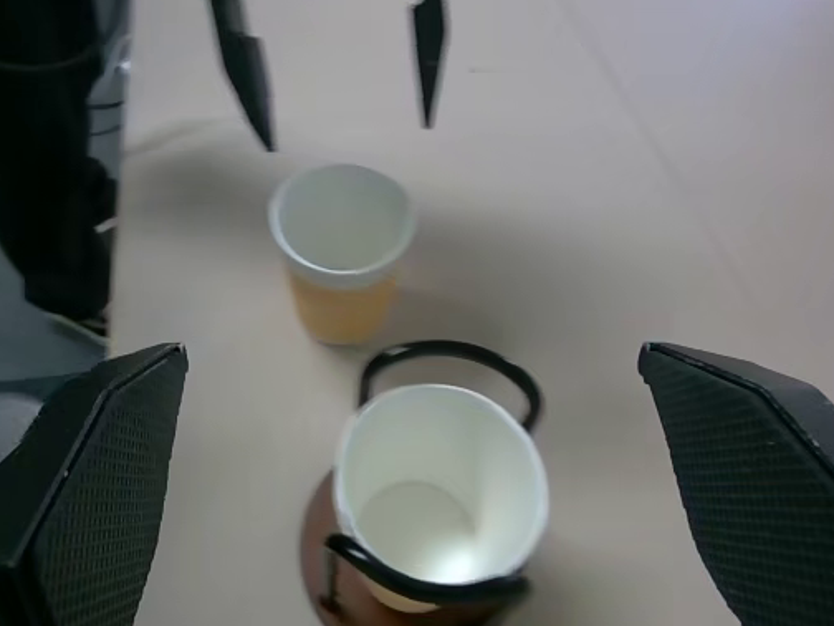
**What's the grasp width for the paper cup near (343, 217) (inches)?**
Something like 2.6 in.

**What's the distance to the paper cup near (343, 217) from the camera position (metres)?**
The camera is 0.360 m from the paper cup near (343, 217).

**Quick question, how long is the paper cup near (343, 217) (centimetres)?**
Around 9.5 cm, longest side.

